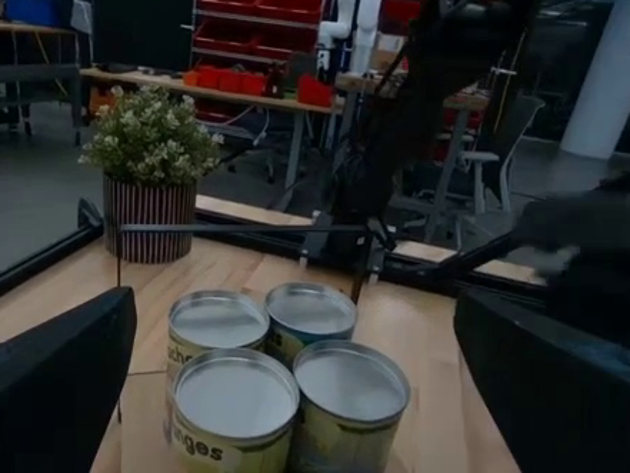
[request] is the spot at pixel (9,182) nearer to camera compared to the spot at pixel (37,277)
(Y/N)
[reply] N.
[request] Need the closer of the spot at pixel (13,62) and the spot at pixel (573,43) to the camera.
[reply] The spot at pixel (13,62).
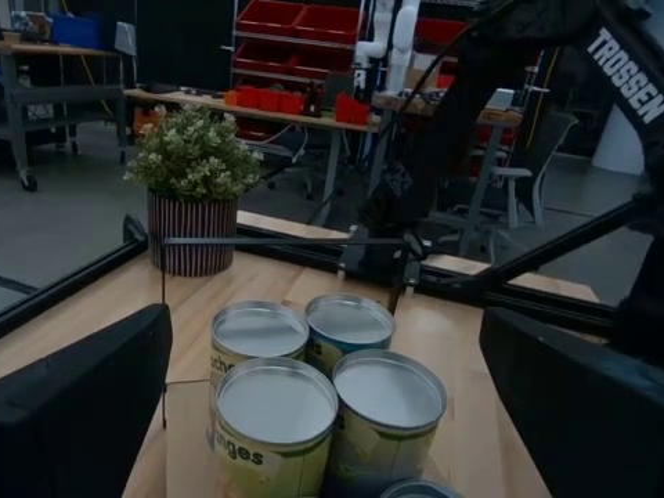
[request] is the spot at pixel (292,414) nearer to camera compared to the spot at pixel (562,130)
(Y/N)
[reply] Y.
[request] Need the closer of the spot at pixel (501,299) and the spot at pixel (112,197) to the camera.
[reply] The spot at pixel (501,299).
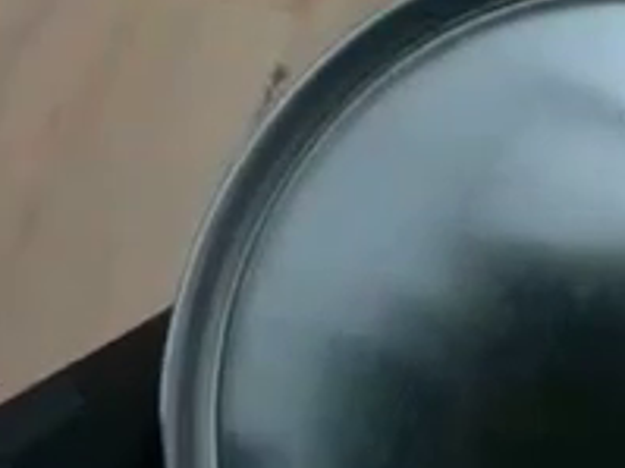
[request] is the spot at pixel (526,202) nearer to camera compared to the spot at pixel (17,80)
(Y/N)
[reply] Y.
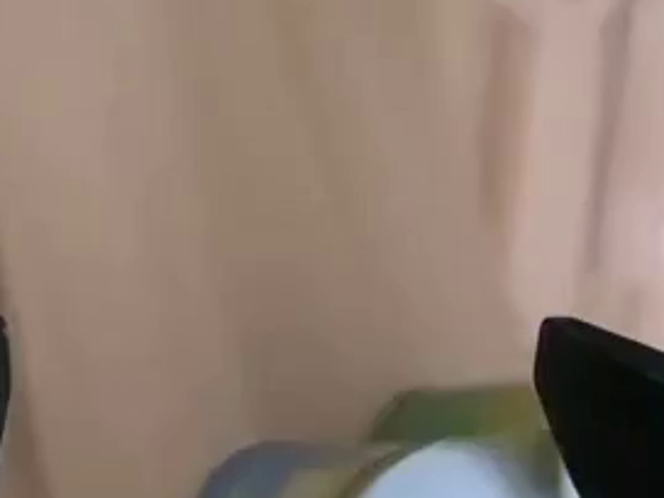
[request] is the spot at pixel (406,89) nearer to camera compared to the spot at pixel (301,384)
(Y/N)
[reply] N.
